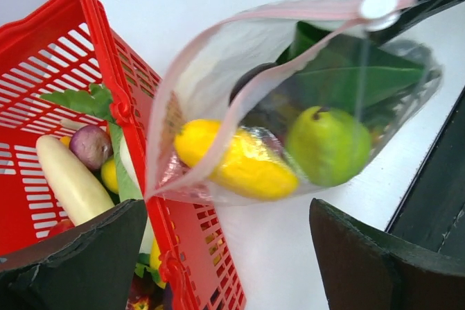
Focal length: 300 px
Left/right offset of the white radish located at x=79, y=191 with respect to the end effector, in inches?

8.4in to the left.

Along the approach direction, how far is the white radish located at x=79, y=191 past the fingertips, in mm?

Approx. 166mm.

